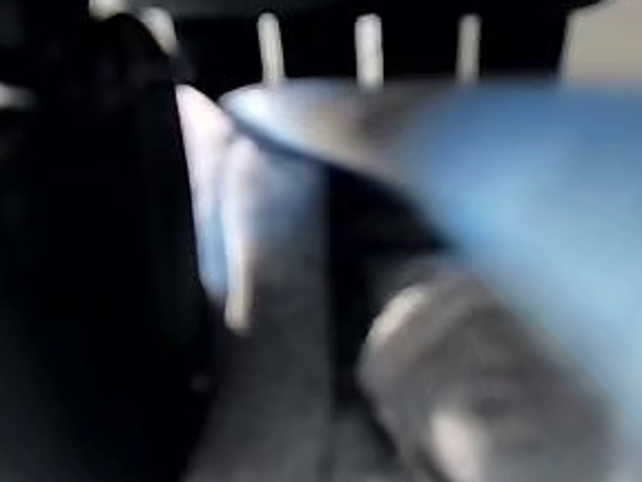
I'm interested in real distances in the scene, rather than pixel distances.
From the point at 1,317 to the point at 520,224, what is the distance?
50mm

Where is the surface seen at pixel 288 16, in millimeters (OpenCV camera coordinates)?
(-4, -30, 87)

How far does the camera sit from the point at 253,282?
93mm

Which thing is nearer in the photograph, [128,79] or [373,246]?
[128,79]

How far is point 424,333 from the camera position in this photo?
0.279 feet

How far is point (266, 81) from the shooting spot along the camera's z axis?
0.104m

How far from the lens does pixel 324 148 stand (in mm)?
88

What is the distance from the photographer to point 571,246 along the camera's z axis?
67 millimetres

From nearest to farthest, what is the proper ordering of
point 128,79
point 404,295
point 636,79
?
point 128,79, point 404,295, point 636,79

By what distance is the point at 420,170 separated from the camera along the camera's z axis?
78 millimetres

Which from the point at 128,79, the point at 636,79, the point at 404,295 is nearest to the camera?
the point at 128,79

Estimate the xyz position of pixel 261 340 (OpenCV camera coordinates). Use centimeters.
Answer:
(-0.7, 1.3, 9.1)

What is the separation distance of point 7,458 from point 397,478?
0.042 meters

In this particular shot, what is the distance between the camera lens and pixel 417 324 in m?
0.086

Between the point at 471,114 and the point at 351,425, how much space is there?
42 mm

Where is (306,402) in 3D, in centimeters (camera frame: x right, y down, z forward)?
(-0.1, 2.0, 8.7)

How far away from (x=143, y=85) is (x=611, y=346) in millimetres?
54

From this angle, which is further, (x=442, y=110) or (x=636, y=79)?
(x=636, y=79)

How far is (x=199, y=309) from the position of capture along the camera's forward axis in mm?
85

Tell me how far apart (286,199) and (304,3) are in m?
0.030

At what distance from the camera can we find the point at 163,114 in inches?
2.73

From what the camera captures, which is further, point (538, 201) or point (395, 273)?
point (395, 273)
